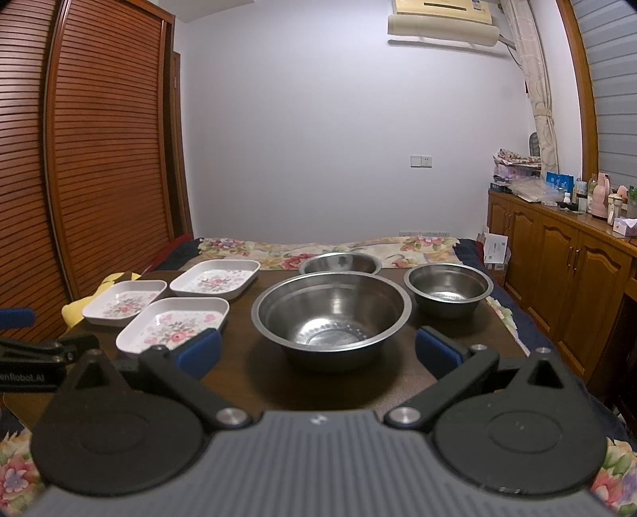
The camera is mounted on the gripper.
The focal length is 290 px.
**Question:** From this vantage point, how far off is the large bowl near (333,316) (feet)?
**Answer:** The camera is 1.2 ft from the large bowl near (333,316).

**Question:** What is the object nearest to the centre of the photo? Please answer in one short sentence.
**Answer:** It is a metal bowl.

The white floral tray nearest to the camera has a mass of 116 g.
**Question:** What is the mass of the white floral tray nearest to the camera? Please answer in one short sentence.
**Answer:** The tray has a mass of 116 g.

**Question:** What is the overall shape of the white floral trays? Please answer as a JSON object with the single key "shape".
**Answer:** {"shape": "rectangular"}

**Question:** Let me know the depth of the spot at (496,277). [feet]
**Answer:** It's about 5.9 ft away.

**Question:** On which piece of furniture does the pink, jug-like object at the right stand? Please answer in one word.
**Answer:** Cabinet

